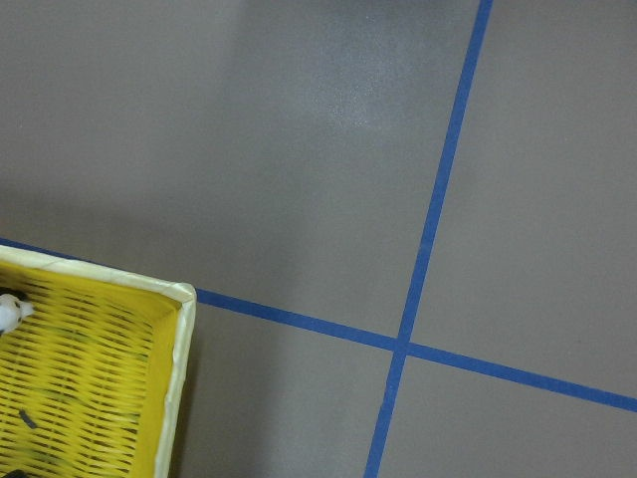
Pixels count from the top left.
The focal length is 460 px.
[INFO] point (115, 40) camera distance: 0.363 meters.
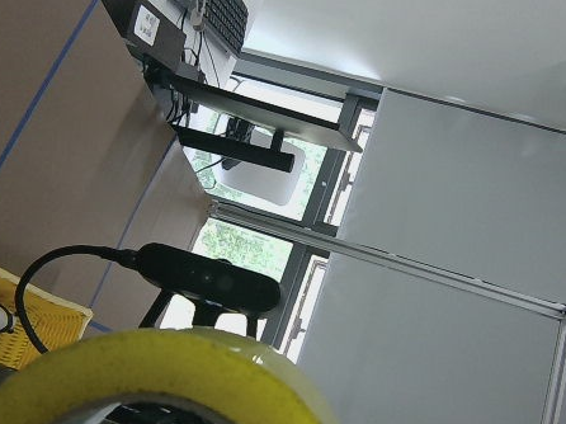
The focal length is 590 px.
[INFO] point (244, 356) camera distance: 0.155 meters.
